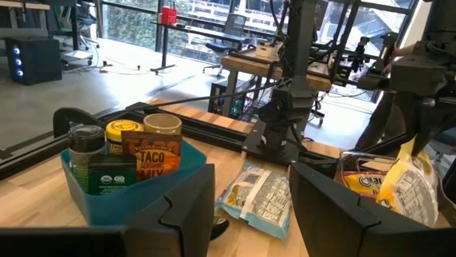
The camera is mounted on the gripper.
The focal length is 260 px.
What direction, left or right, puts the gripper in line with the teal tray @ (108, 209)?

Left

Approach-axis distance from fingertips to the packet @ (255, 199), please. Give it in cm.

23 cm

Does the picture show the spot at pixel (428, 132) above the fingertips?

Yes

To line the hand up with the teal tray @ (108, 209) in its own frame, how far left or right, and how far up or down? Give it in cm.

17 cm to the left / 14 cm down

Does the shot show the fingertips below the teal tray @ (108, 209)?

No

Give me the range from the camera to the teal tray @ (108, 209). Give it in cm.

32 cm

